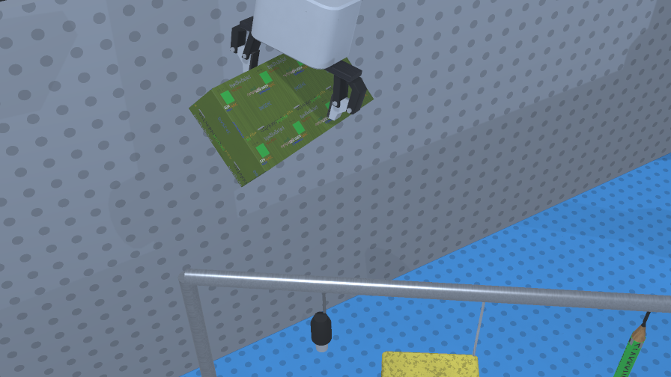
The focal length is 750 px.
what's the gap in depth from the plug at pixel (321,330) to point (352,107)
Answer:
5.6 inches.
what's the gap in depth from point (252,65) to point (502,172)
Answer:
29.0 inches.
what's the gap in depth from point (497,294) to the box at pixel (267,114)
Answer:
6.7 inches.
